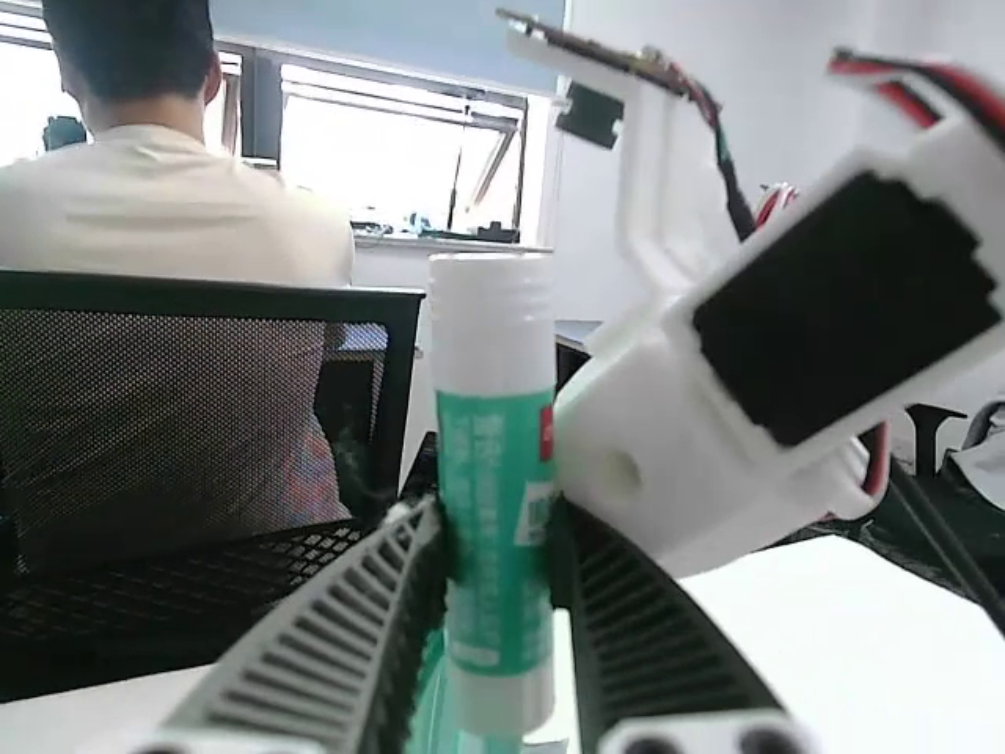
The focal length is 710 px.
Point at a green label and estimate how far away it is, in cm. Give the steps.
Location: (497, 470)
Edge pixels: (454, 534), (545, 533)
Span in pixels = √((545 - 454)² + (534 - 533)²) = 91 px
Actual span ≈ 1.5 cm
Depth = focal length × actual span / span in pixels = 710 × 1.5 / 91 = 11.7 cm
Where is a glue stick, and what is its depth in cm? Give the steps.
Location: (490, 299)
Edge pixels: (440, 494), (553, 494)
Span in pixels = 553 - 440 = 113 px
Actual span ≈ 1.9 cm
Depth = focal length × actual span / span in pixels = 710 × 1.9 / 113 = 11.9 cm
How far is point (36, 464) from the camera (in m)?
0.616
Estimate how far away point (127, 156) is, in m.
0.693
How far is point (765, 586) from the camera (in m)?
0.646
